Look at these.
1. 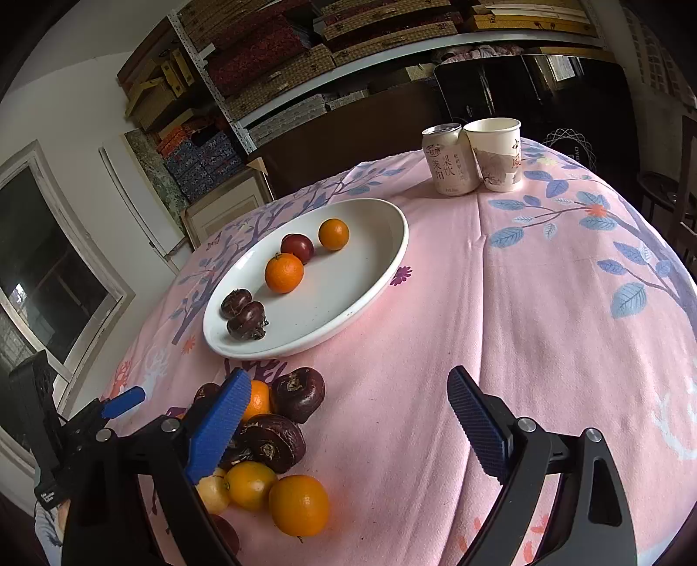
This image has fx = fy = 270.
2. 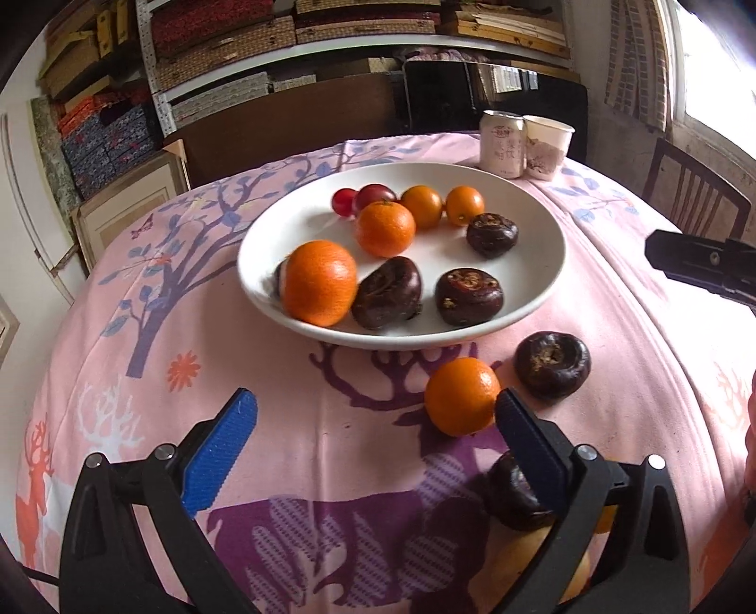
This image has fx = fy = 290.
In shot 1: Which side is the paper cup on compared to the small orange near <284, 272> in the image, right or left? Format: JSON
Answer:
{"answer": "right"}
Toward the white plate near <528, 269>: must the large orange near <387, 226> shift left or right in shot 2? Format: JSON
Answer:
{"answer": "right"}
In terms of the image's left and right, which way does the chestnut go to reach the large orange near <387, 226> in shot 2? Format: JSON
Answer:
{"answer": "left"}
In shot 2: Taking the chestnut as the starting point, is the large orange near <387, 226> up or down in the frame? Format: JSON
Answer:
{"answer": "up"}
